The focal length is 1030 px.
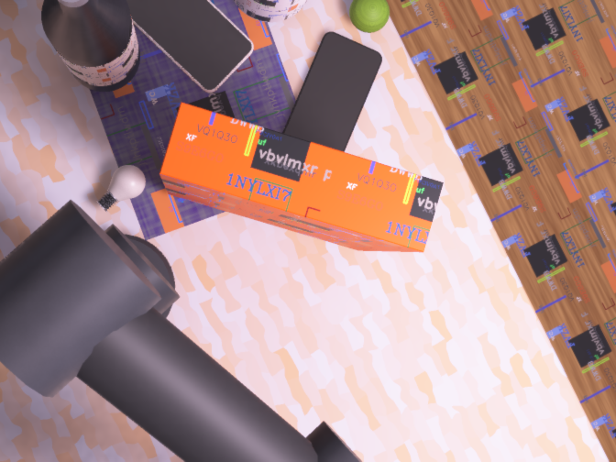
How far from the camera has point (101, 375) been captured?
2.123ft

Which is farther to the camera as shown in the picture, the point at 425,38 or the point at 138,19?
the point at 425,38

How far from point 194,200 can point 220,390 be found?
1.281 feet

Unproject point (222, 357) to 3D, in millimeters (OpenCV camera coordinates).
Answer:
(-91, 134, 1089)

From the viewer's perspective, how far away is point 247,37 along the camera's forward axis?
1089 millimetres

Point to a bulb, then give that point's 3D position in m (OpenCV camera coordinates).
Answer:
[124,186], at (-0.187, -0.045, 1.046)

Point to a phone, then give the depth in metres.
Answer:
(334, 92), 1.098 metres

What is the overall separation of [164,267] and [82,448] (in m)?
0.210

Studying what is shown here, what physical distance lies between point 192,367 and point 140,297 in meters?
0.066

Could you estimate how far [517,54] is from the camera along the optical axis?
1.782 m

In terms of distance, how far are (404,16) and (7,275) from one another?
125.2cm

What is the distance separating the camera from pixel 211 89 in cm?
108.3

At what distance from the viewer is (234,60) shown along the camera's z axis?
3.564 feet

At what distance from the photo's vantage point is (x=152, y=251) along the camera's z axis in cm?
104.7

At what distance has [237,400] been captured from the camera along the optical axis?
69.1 cm

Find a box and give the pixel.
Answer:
(297, 183)

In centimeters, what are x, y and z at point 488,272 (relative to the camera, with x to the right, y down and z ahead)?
(19.7, 4.6, 112.3)

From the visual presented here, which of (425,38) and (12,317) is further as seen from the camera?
(425,38)

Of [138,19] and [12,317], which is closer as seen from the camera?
[12,317]

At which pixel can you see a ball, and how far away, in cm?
[368,15], 107.0 cm

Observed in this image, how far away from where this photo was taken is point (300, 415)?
1097mm
